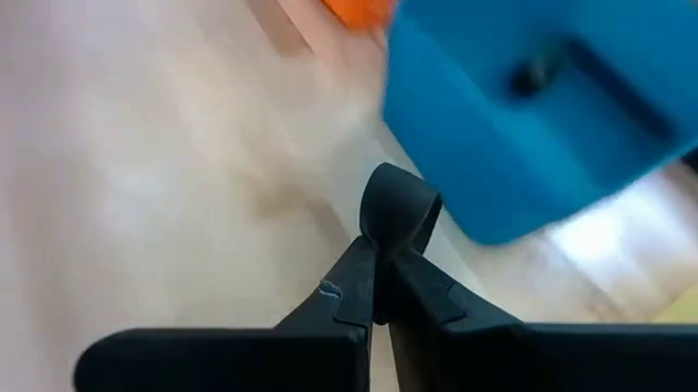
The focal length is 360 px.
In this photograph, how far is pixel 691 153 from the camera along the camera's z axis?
0.229m

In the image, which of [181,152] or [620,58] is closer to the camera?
[181,152]

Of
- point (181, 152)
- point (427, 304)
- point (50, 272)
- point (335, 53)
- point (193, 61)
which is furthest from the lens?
point (335, 53)

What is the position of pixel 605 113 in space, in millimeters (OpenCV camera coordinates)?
(181, -58, 249)

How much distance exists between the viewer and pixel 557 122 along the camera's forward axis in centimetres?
23.6

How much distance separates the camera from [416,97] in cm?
16.9

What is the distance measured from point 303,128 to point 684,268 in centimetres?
22.4

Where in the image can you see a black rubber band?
[398, 214]

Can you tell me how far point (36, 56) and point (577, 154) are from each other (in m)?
0.319

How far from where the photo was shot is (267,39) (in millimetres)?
229

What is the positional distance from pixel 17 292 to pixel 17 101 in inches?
3.95

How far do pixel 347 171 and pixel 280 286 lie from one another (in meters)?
0.069

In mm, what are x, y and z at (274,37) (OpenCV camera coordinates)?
(-49, -103, 231)

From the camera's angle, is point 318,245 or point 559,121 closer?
point 318,245

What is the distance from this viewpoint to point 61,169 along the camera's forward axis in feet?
0.534

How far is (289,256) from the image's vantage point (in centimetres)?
16.2

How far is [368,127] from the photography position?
20.7 cm

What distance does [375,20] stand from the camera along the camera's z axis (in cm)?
24.5
